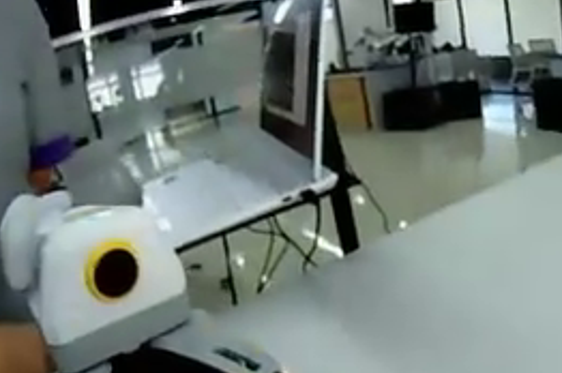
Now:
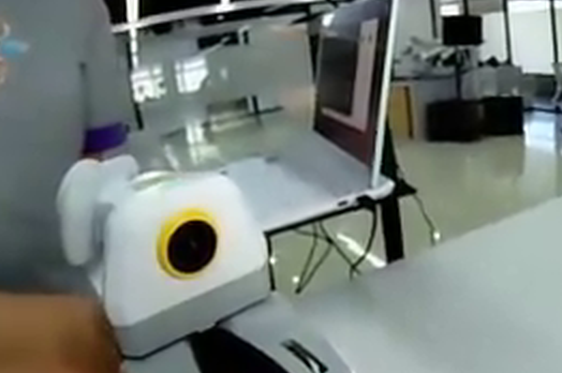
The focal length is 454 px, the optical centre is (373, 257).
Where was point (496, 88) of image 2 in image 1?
[452, 73]
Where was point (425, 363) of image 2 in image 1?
[379, 353]
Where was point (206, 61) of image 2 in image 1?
[162, 65]
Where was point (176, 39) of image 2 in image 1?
[131, 45]
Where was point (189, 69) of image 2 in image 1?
[146, 75]
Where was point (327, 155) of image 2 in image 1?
[273, 152]
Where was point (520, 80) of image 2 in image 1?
[475, 63]
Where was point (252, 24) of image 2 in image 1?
[205, 25]
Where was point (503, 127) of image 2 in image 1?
[460, 112]
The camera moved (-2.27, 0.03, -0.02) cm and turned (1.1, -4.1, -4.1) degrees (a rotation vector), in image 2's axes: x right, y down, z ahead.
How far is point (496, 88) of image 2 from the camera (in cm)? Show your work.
In image 1: (452, 73)
Lens distortion: too large to triangulate
Estimated depth: about 478.6 cm
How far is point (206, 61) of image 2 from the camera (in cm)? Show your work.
In image 1: (162, 65)
Lens distortion: too large to triangulate
Estimated depth: about 463.0 cm
